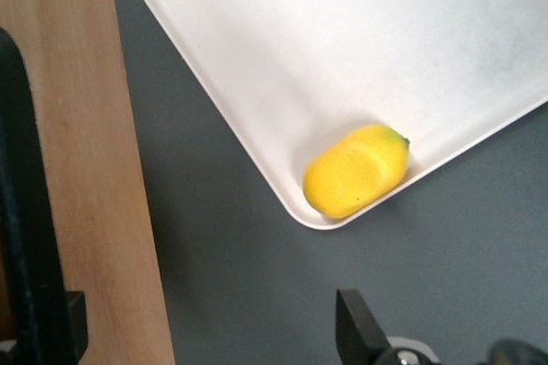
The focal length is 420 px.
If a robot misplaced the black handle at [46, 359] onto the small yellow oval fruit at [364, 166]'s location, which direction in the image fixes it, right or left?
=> left
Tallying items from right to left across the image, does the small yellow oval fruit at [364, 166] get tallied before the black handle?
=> yes
